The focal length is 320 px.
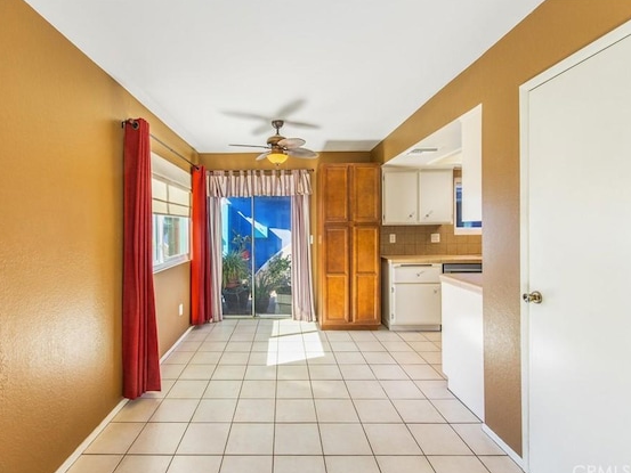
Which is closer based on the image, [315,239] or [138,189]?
[138,189]

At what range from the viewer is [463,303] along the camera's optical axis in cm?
237

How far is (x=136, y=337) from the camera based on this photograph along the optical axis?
7.63 feet

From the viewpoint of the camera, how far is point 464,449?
1894 millimetres

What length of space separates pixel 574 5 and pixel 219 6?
160 centimetres

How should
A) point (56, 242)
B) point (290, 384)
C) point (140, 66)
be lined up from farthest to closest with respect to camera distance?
1. point (290, 384)
2. point (140, 66)
3. point (56, 242)

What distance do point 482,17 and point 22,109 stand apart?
2.31 metres

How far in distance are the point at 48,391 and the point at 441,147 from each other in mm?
3538

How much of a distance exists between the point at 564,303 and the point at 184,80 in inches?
107

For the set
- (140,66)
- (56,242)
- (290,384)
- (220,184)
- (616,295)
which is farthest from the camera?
(220,184)

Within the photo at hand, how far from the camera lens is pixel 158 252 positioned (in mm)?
3174

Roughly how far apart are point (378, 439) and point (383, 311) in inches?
97.3

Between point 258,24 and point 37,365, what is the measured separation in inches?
81.0

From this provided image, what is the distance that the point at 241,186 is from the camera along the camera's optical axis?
4460mm

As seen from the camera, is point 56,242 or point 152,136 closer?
point 56,242

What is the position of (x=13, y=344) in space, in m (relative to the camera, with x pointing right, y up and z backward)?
(-1.34, -0.48, -1.41)

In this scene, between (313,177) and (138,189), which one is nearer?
(138,189)

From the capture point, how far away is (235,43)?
1.89 m

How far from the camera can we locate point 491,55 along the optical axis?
6.37 ft

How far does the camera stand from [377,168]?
164 inches

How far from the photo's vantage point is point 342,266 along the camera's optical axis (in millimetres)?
4201

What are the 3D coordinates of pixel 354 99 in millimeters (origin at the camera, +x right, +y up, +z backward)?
(334, 1179, -2759)

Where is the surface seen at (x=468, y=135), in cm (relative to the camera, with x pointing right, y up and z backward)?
(109, 73, -229)
